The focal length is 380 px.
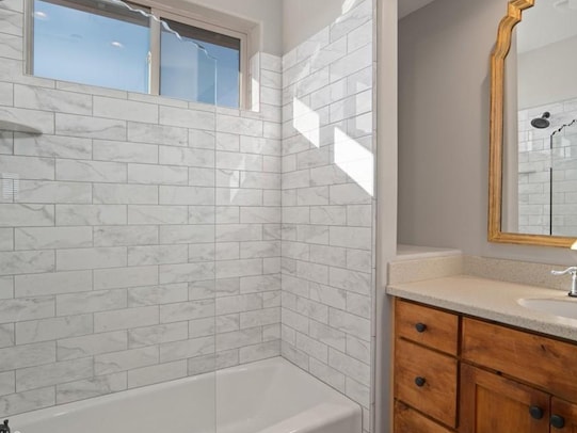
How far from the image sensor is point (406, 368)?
5.56 ft

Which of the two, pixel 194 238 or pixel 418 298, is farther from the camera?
pixel 194 238

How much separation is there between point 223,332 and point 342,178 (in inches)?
46.9

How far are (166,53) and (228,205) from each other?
895 mm

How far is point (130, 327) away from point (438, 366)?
1.52m

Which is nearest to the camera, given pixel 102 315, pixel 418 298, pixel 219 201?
pixel 418 298

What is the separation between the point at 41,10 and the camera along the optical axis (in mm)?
1727

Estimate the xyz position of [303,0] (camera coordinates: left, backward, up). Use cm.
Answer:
(-9, -231, 131)

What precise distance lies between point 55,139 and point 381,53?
1562 mm

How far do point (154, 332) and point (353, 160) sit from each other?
1407 millimetres

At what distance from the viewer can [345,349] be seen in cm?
195

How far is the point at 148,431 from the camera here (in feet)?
6.43

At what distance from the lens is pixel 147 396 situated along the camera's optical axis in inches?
78.8

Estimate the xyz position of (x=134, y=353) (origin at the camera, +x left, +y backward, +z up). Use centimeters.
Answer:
(82, -201, -73)

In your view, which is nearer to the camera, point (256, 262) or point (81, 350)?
point (81, 350)

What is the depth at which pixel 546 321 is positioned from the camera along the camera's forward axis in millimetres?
1191

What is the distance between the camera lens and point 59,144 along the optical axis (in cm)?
176

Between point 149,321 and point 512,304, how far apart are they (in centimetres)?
173

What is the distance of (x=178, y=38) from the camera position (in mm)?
2049

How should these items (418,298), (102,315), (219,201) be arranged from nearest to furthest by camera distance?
(418,298) < (102,315) < (219,201)

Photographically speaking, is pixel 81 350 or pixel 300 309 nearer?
pixel 81 350

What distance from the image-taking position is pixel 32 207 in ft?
5.59

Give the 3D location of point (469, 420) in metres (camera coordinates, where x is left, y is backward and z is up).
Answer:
(-0.69, -1.42, -0.77)
